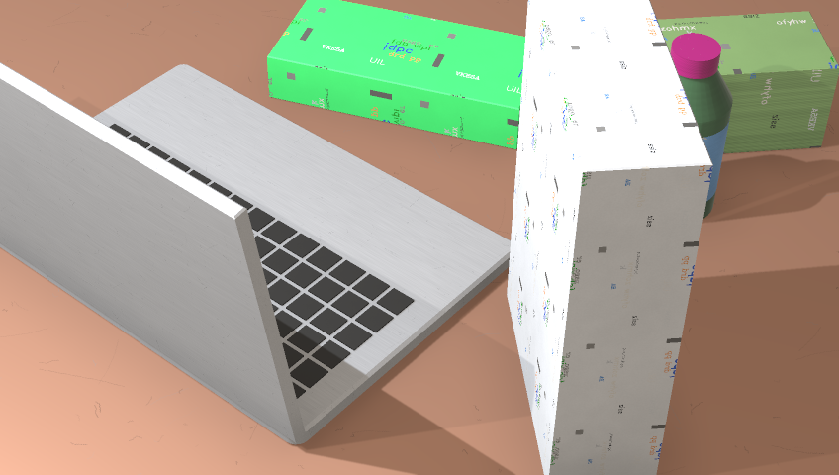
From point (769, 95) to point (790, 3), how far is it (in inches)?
7.77

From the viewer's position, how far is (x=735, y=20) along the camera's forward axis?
104.0 centimetres

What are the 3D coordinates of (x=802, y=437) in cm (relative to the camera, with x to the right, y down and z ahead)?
(21.4, 11.2, 85.4)

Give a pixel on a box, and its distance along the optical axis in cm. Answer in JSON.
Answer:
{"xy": [402, 70], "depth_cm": 104.7}

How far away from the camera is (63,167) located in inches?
31.34

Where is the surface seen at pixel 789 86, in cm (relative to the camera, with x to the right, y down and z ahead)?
(24.3, -9.9, 100.7)

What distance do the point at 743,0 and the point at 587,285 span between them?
20.91 inches

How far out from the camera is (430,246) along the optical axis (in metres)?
0.95

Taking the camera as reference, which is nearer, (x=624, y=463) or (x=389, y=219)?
(x=624, y=463)

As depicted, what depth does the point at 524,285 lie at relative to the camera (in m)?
0.86

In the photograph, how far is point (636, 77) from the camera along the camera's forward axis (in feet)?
2.38

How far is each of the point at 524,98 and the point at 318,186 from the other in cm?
21.2

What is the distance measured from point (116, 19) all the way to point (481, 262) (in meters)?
0.38

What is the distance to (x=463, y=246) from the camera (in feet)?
3.12

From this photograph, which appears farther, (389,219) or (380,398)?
(389,219)

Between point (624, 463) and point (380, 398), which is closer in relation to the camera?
point (624, 463)

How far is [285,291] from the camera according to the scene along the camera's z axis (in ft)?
3.01

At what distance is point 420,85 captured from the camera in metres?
1.03
